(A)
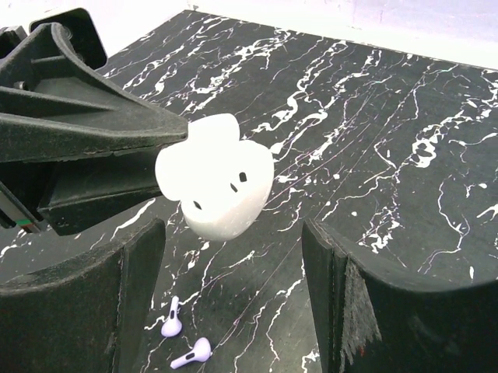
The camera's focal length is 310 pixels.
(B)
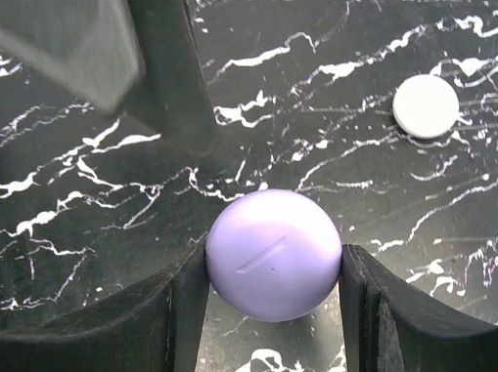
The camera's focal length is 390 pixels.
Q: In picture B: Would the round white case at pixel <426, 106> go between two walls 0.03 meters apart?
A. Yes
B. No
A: B. No
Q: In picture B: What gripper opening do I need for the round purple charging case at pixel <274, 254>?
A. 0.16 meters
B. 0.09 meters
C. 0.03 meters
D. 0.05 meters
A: D. 0.05 meters
